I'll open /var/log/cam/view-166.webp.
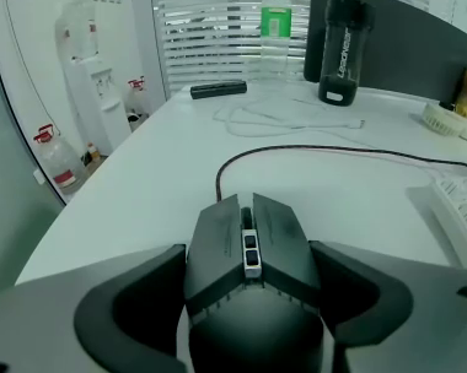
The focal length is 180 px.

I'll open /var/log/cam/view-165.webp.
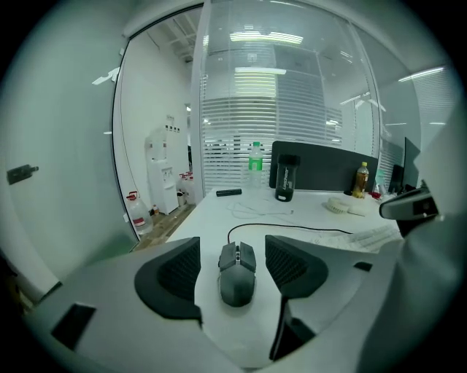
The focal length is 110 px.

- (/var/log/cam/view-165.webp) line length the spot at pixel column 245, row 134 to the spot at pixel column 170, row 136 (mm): 1942
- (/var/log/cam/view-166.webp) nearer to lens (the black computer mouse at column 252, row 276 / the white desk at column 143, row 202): black computer mouse
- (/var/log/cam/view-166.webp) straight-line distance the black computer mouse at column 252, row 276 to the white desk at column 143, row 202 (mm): 113
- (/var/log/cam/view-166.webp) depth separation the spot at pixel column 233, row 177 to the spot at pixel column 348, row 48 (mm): 53
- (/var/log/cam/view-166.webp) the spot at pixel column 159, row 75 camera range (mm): 423
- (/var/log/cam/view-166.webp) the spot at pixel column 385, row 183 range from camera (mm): 152
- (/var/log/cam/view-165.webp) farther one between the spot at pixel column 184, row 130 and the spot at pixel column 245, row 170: spot at pixel column 184, row 130
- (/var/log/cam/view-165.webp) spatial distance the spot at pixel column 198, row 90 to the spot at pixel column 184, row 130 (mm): 2201
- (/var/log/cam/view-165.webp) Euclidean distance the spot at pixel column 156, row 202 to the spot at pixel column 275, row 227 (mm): 1859
